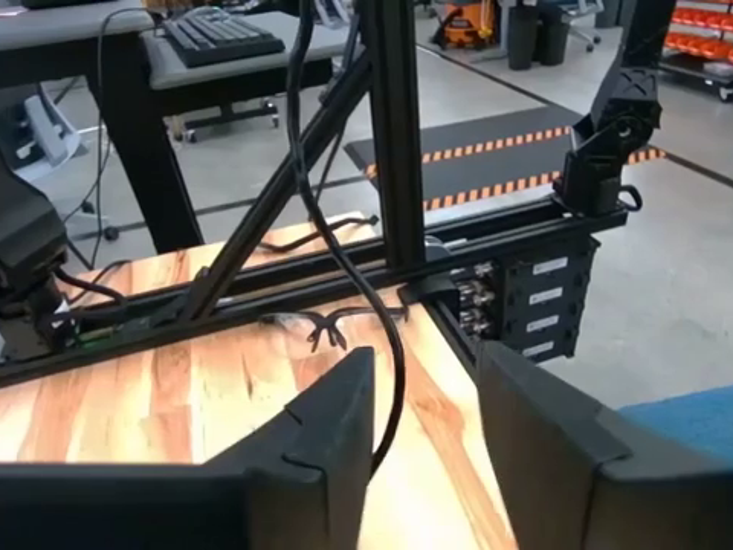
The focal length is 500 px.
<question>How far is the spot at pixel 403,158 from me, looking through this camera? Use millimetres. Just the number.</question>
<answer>456</answer>
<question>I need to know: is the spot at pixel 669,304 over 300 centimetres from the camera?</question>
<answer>no</answer>
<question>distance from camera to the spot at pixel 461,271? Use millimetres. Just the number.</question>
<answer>571</answer>
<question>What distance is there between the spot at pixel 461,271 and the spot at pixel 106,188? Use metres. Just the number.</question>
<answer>2.535</answer>
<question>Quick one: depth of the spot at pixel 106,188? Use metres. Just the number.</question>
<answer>2.601</answer>
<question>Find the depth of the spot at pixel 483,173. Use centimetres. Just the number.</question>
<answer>246.1</answer>
